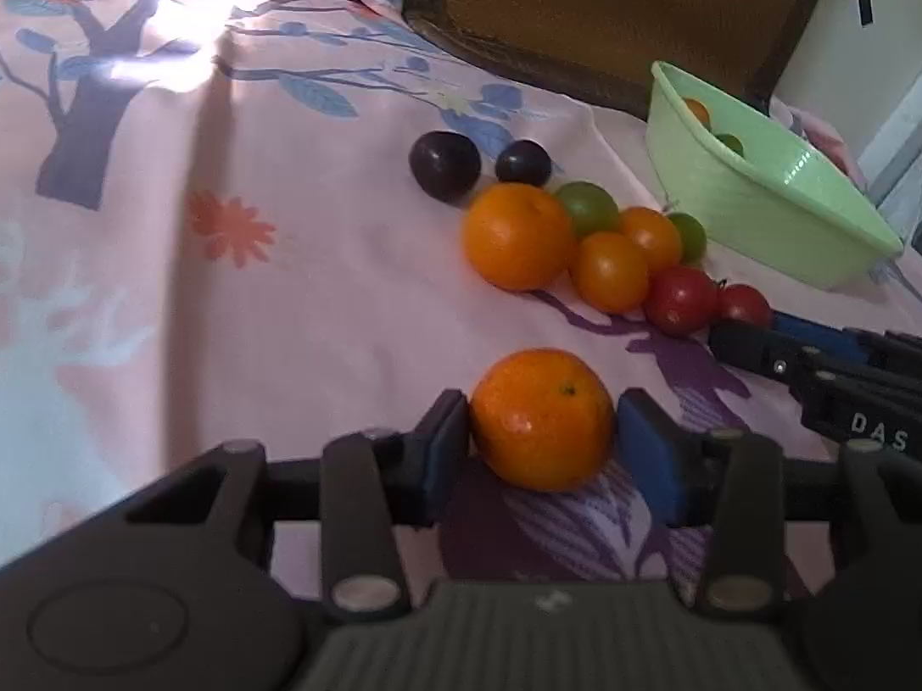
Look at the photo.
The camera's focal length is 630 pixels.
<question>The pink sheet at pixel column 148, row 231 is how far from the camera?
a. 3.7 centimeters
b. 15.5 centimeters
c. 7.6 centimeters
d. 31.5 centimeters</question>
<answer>b</answer>
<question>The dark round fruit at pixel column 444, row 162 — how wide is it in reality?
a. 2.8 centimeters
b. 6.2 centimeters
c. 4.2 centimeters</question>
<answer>a</answer>
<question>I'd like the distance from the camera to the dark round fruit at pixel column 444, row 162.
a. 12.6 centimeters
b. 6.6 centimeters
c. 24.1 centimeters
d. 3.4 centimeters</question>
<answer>c</answer>
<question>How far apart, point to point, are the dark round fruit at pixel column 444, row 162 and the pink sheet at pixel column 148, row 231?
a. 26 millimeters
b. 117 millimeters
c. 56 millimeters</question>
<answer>b</answer>
